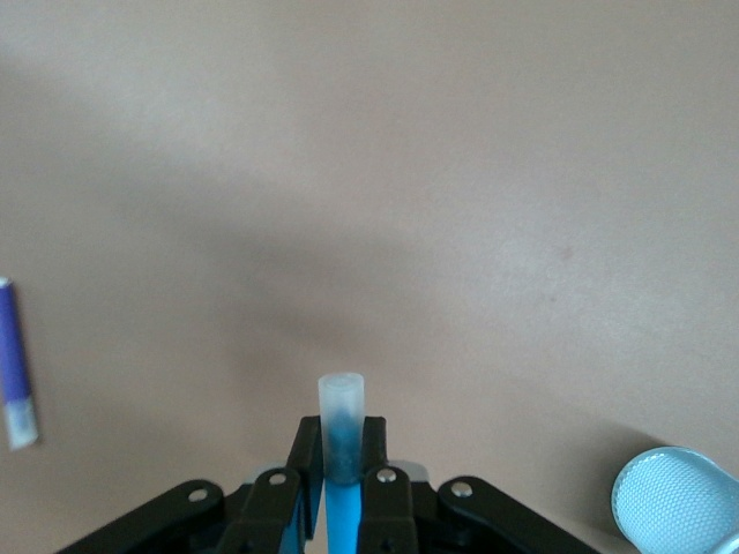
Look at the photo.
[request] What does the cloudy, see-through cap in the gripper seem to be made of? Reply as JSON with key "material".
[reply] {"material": "plastic"}
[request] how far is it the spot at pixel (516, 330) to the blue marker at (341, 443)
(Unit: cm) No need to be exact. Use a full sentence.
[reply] Going straight from the spot at pixel (516, 330) to the blue marker at (341, 443) covers 21 cm.
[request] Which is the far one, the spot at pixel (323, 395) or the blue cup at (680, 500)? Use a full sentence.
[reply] Depth comparison of the spot at pixel (323, 395) and the blue cup at (680, 500): the farther is the blue cup at (680, 500).
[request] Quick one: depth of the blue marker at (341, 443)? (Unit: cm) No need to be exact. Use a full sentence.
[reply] The range from the camera to the blue marker at (341, 443) is 15 cm.
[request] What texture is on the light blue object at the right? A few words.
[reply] Fine, mesh-like dimples
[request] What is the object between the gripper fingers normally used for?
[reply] It is normally used for writing or drawing.
